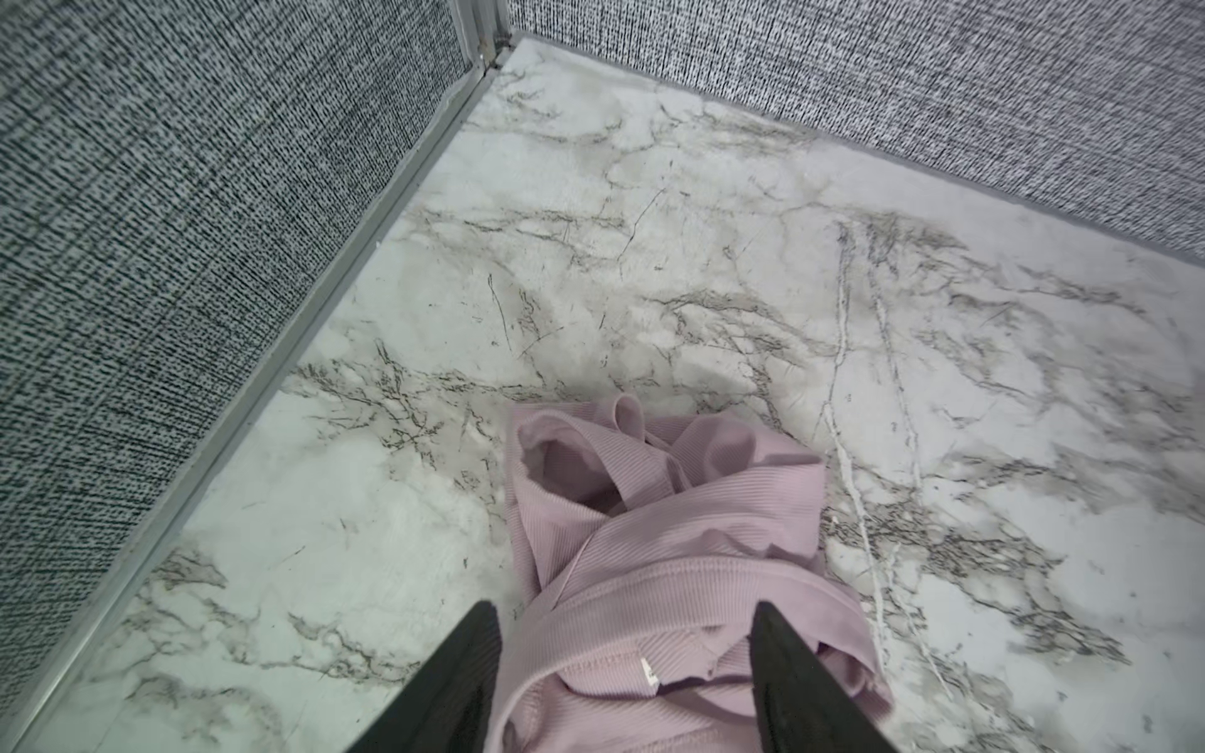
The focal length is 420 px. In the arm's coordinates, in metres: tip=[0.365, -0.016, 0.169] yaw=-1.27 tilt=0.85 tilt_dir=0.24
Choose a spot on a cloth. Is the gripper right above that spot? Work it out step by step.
Cloth: at (658, 542)
Where the gripper would land: (601, 601)
Offset right in the image ≈ 0.025 m
Offset up in the image ≈ 0.022 m
Image right, in the arm's axes = (cos(yaw), sin(yaw)) = (cos(-1.27), sin(-1.27)) = (0.296, -0.955)
Image up, in the arm's axes = (-sin(yaw), cos(yaw)) = (0.955, 0.296)
Move = offset right × image right + offset up × image up = 0.025 × (0.296, -0.955) + 0.022 × (0.955, 0.296) = (0.028, -0.017) m
Target = tip + move = (0.365, -0.016) + (0.028, -0.017) = (0.393, -0.033) m
Length of the move = √(0.028² + (-0.017)²) = 0.033 m
Lined up (within 0.02 m)? 0.033 ≥ 0.02, so no
